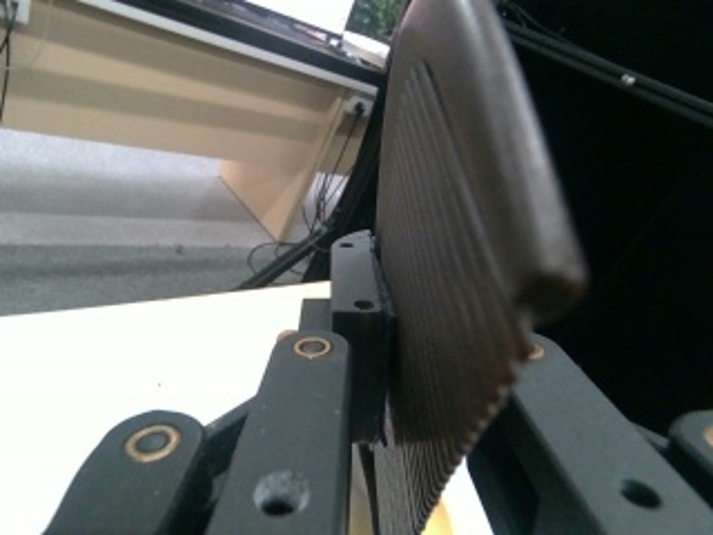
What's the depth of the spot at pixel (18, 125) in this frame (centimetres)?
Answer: I'd estimate 118.5 cm.
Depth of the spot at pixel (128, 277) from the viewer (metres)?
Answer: Close to 1.426 m.
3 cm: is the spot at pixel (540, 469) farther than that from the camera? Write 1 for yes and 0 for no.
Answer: 1
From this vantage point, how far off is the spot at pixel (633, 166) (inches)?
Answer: The spot at pixel (633, 166) sits about 42.8 in away.
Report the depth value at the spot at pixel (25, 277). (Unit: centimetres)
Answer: I'd estimate 126.0 cm.
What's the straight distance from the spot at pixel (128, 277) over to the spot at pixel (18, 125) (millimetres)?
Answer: ~488 mm
